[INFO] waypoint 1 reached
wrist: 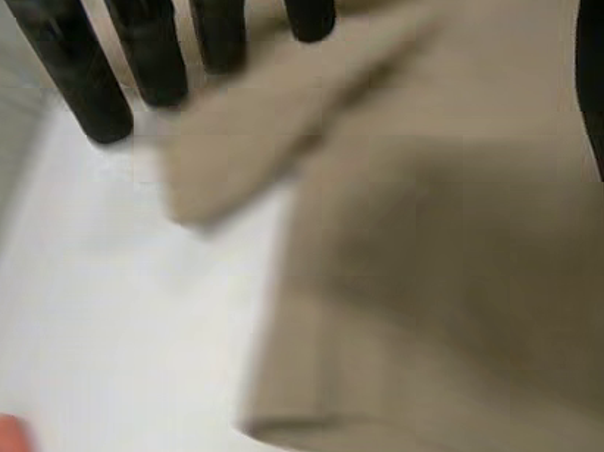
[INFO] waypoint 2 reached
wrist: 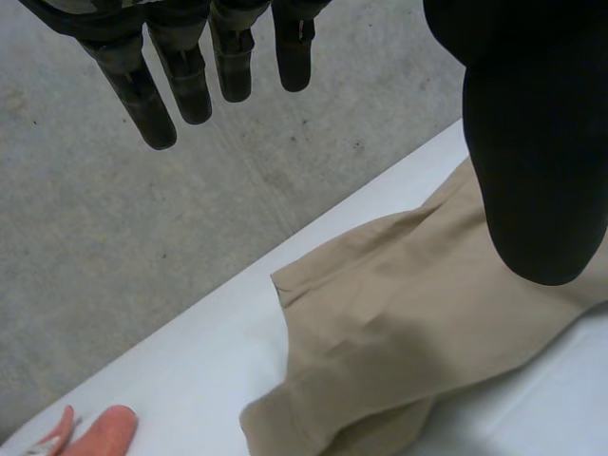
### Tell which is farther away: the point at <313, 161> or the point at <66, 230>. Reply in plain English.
Of the pair the point at <313, 161> and the point at <66, 230>, the one farther out is the point at <313, 161>.

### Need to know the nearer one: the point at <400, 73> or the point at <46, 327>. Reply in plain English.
In this photo, of the point at <400, 73> and the point at <46, 327>, the one closer to the camera is the point at <46, 327>.

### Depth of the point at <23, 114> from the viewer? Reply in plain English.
The point at <23, 114> is at a depth of 54.9 cm.

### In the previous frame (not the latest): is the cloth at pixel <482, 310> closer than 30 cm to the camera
yep

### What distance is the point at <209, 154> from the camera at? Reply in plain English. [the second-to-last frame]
The depth of the point at <209, 154> is 39.9 cm.

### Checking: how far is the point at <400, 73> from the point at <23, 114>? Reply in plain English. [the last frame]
The straight-line distance between the point at <400, 73> and the point at <23, 114> is 67.2 cm.

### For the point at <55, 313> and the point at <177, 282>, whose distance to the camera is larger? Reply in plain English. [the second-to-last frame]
Out of the point at <55, 313> and the point at <177, 282>, the one further from the camera is the point at <55, 313>.

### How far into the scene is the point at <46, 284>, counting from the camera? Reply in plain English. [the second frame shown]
Measured from the camera, the point at <46, 284> is 57.9 cm away.

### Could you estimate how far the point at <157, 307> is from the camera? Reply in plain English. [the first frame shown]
The camera's distance to the point at <157, 307> comes out to 39.1 cm.

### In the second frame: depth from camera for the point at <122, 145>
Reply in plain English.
Seen from the camera, the point at <122, 145> lies at a depth of 59.9 cm.

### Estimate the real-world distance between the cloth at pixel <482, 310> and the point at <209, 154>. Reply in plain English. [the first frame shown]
Between the cloth at pixel <482, 310> and the point at <209, 154>, the distance is 23.8 cm.

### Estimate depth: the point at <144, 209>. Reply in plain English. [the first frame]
The depth of the point at <144, 209> is 45.5 cm.

